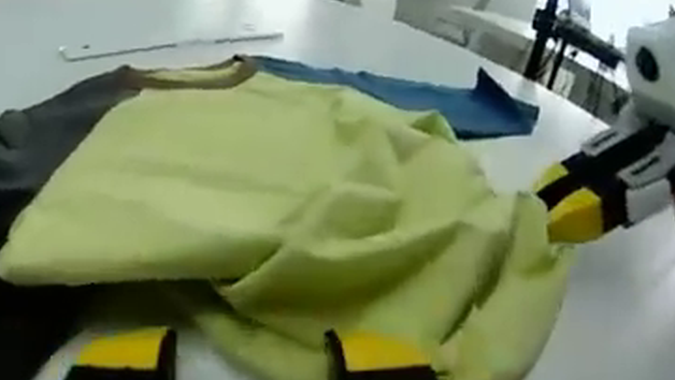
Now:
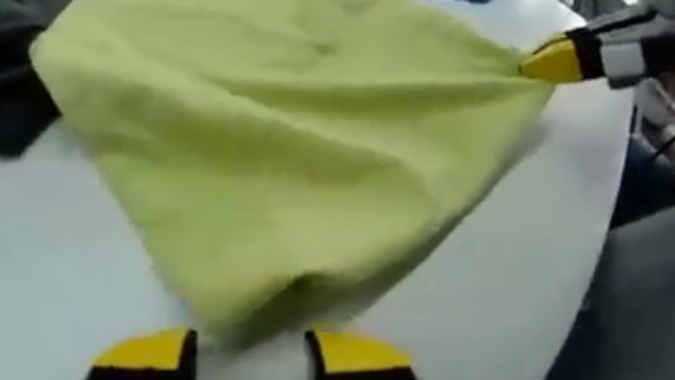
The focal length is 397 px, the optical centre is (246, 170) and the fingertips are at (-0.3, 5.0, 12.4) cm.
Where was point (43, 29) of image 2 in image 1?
[34, 192]
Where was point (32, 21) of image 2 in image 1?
[19, 180]
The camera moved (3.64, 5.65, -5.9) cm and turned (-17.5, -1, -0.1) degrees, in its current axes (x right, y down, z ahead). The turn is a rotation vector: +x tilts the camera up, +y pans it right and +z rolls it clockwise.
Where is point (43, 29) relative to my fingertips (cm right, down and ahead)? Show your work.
In image 1: (34, 192)
Lens distortion: too large to triangulate
Depth ≈ 23.2 cm
Right of the camera ≈ -13.8 cm
Down from the camera ≈ -9.6 cm
Offset = (right, down, depth) - fingertips = (-13.8, -9.6, 23.2) - (-0.3, 5.0, 12.4) = (-13.5, -14.6, 10.8) cm
Would the fingertips close on that exact spot? no
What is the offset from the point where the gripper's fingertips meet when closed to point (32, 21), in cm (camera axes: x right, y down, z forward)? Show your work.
In image 1: (19, 180)
Lens distortion: too large to triangulate
Depth ≈ 23.7 cm
Right of the camera ≈ -15.1 cm
Down from the camera ≈ -10.5 cm
Offset = (right, down, depth) - fingertips = (-15.1, -10.5, 23.7) - (-0.3, 5.0, 12.4) = (-14.8, -15.5, 11.3) cm
Would the fingertips close on that exact spot? no
